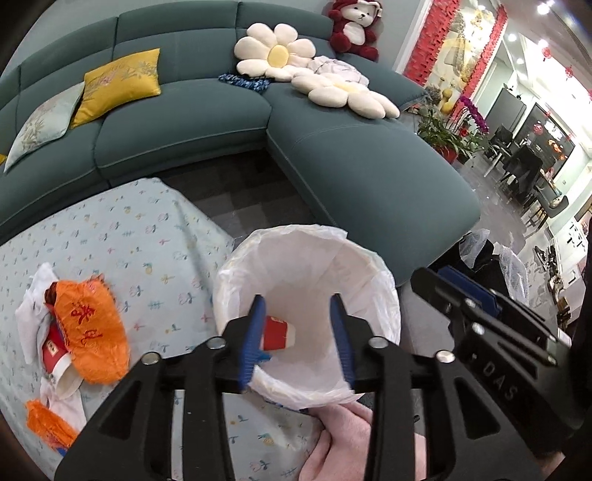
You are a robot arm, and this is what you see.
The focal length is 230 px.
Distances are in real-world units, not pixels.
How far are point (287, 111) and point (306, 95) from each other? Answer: Looks like 176 millimetres.
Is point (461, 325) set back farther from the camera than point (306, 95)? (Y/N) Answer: N
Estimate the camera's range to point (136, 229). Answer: Somewhere near 303 millimetres.
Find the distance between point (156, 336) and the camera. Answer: Roughly 226 millimetres from the viewpoint.
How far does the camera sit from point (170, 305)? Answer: Its depth is about 254 millimetres.
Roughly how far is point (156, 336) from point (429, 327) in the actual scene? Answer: ~610 millimetres
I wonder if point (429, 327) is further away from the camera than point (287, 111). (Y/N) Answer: N
